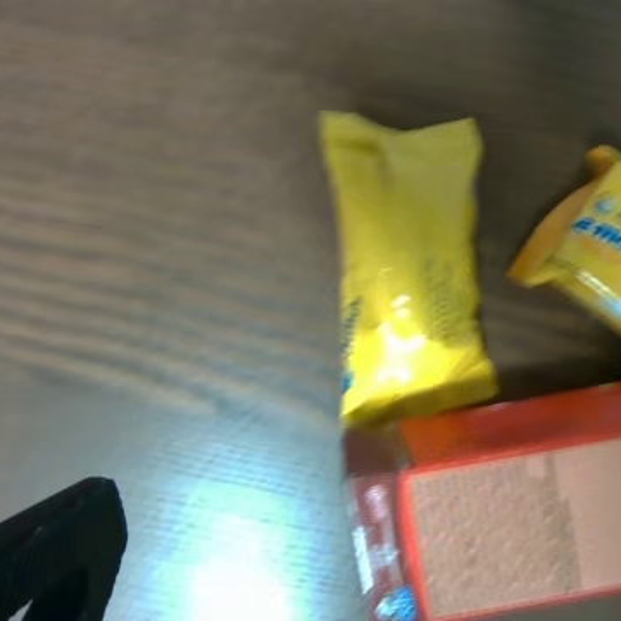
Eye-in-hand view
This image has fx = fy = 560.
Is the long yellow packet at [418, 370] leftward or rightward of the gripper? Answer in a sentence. For alignment with the long yellow packet at [418, 370], the direction of travel is right.
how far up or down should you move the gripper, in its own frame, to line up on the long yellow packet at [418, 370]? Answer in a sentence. The up/down move of the end effector in its own frame that lines it up with the long yellow packet at [418, 370] is 39 mm down.
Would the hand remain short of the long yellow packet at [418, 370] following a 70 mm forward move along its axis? yes
